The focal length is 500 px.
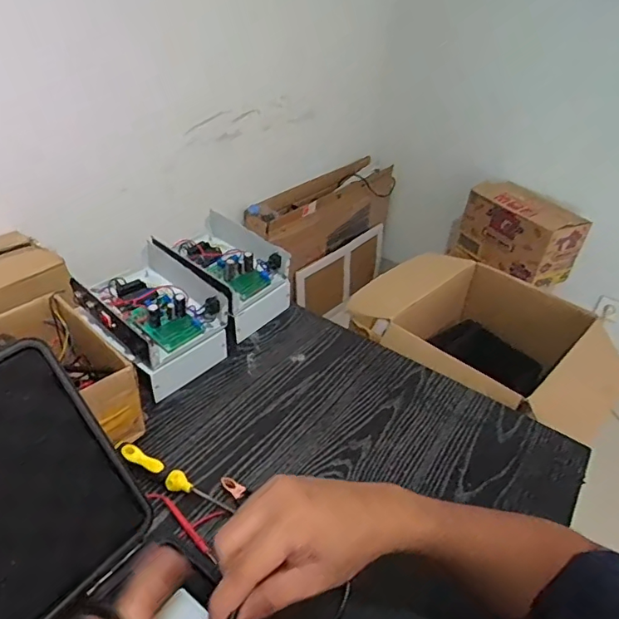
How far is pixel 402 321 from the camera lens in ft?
4.775

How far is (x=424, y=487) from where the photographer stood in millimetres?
681

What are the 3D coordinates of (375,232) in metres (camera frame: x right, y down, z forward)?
(0.282, -0.328, 2.121)

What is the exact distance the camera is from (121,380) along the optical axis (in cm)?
62.5

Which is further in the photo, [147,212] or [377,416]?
[147,212]

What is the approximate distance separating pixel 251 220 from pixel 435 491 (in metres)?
1.183

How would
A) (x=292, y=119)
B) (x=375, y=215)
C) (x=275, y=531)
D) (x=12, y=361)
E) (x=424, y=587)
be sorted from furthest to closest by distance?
(x=375, y=215) → (x=292, y=119) → (x=424, y=587) → (x=12, y=361) → (x=275, y=531)

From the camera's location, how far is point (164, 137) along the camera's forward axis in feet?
4.158

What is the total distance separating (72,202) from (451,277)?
97.4 cm

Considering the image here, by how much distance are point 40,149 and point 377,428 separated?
103.2 centimetres

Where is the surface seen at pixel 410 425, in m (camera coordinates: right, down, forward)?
(0.151, 0.175, 0.752)

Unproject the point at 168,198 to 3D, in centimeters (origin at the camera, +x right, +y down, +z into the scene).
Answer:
(-37.2, -29.3, 131.4)

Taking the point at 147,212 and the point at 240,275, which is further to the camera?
the point at 147,212

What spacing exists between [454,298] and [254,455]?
799 mm

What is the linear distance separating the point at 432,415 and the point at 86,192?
99.8 cm

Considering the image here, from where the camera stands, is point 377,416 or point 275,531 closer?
point 275,531

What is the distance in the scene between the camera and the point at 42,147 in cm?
119.1

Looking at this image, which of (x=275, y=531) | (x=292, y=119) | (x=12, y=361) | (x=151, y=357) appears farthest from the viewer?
(x=292, y=119)

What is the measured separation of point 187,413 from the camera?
741 mm

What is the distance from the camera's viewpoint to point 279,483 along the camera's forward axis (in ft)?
1.155

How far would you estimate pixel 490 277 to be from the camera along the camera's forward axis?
3.817 ft

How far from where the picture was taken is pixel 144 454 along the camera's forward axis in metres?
0.644

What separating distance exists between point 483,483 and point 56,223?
3.713 feet
